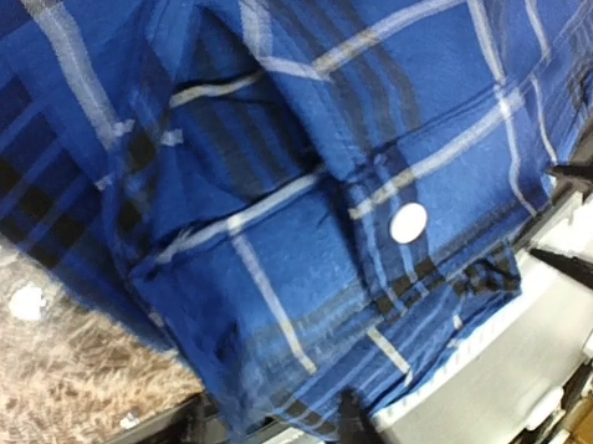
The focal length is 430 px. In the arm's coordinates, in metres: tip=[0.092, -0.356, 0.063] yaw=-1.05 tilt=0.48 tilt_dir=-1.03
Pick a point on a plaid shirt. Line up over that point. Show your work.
Plaid shirt: pixel (193, 88)
Going straight down, the gripper lands at: (234, 351)
Offset right in the picture ≈ 0.000 m
Offset up in the picture ≈ 0.068 m
Picture right, in the arm's axes = (cos(yaw), sin(yaw)) = (cos(-1.05), sin(-1.05)) = (0.498, -0.867)
Picture up, in the arm's axes = (-sin(yaw), cos(yaw)) = (0.867, 0.498)
Move = offset right × picture right + offset up × picture up = 0.000 × (0.498, -0.867) + 0.068 × (0.867, 0.498) = (0.059, 0.034) m
Target = tip + move = (0.092, -0.356) + (0.059, 0.034) = (0.151, -0.322) m
Distance to move = √(0.059² + 0.034²) = 0.068 m
Already lined up (within 0.02 m)? 0.068 ≥ 0.02, so no
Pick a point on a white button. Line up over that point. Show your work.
White button: pixel (408, 222)
Going straight down, the gripper lands at: (234, 351)
Offset right in the picture ≈ 0.056 m
Offset up in the picture ≈ 0.027 m
Picture right, in the arm's axes = (cos(yaw), sin(yaw)) = (cos(-1.05), sin(-1.05)) = (0.498, -0.867)
Picture up, in the arm's axes = (-sin(yaw), cos(yaw)) = (0.867, 0.498)
Move = offset right × picture right + offset up × picture up = 0.056 × (0.498, -0.867) + 0.027 × (0.867, 0.498) = (0.051, -0.035) m
Target = tip + move = (0.092, -0.356) + (0.051, -0.035) = (0.143, -0.391) m
Distance to move = √(0.051² + (-0.035)²) = 0.062 m
Already lined up (within 0.02 m)? 0.062 ≥ 0.02, so no
